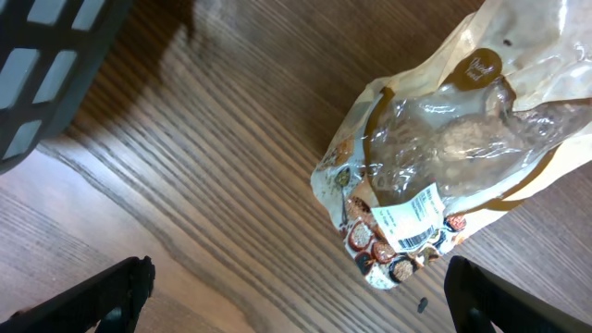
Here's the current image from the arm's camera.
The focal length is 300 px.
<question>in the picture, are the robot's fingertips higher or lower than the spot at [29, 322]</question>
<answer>higher</answer>
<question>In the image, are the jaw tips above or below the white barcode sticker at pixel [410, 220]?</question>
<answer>below</answer>
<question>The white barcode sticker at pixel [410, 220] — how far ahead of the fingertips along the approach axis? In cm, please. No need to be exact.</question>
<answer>7cm</answer>
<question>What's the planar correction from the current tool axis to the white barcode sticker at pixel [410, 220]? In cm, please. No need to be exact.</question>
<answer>7cm right / 3cm down</answer>
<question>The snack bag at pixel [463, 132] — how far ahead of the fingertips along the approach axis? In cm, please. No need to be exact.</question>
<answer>8cm</answer>
